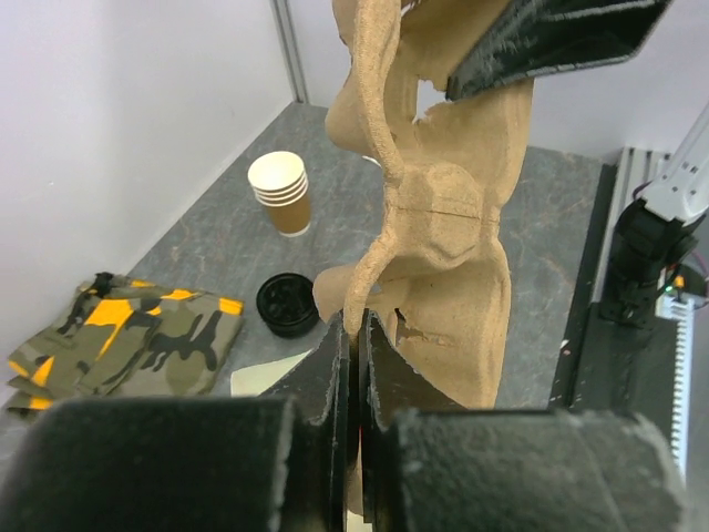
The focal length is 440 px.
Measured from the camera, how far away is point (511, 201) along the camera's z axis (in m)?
0.777

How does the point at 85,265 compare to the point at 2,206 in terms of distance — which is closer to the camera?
the point at 2,206

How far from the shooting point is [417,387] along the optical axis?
0.083m

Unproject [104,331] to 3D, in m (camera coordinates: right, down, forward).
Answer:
(-0.381, 0.096, 0.640)

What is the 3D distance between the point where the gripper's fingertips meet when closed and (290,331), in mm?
488

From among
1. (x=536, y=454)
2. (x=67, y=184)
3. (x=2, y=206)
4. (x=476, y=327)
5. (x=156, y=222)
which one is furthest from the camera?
(x=156, y=222)

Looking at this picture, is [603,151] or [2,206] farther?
[603,151]

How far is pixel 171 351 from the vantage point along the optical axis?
610mm

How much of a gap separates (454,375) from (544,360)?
0.453 meters

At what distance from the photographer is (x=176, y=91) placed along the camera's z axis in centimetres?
76.6

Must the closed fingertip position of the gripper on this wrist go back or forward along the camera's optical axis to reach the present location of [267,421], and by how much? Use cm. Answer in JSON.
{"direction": "back", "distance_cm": 11.6}

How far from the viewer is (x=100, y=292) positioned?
2.257 ft

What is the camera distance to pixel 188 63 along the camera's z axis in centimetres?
77.2

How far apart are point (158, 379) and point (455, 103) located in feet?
1.836

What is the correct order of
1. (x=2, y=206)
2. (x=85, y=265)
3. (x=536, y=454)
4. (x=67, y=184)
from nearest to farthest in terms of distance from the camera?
(x=536, y=454) → (x=2, y=206) → (x=67, y=184) → (x=85, y=265)

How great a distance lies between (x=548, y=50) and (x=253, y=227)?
694mm

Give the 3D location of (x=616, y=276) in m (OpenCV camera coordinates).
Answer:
(0.380, 0.013, 0.640)

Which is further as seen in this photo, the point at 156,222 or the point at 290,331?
the point at 156,222

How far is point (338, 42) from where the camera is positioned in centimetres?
93.1

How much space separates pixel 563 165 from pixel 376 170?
357 mm

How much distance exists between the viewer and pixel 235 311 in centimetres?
65.8

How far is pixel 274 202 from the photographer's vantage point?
68.9 centimetres

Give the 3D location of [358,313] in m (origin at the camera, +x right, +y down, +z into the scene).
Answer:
(-0.001, 0.013, 0.127)

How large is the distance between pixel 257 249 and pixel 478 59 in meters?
0.653

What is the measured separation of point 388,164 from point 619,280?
633mm

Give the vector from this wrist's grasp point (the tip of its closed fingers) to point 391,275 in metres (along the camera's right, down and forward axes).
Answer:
(0.014, -0.016, 0.021)

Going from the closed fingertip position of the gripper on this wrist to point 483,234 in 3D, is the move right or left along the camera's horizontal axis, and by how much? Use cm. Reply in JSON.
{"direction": "right", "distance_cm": 5.2}
